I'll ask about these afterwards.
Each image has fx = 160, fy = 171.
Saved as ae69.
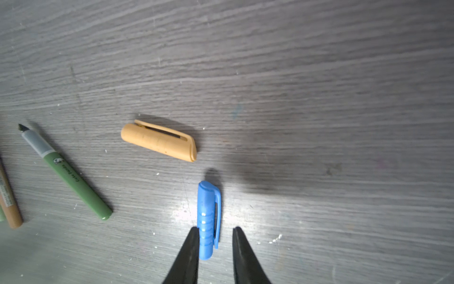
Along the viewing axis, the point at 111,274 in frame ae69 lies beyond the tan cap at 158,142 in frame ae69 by 7 cm.
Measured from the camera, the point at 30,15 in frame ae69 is 13 cm away.
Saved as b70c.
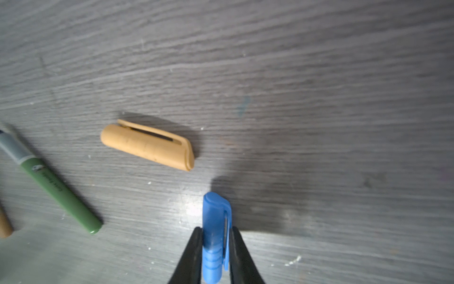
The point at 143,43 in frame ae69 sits 11 cm from the camera.
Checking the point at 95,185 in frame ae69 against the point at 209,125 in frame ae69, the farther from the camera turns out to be the point at 95,185 in frame ae69.
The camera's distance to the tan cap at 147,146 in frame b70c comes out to 9 cm.
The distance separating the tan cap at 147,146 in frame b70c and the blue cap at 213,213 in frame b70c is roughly 5 cm.
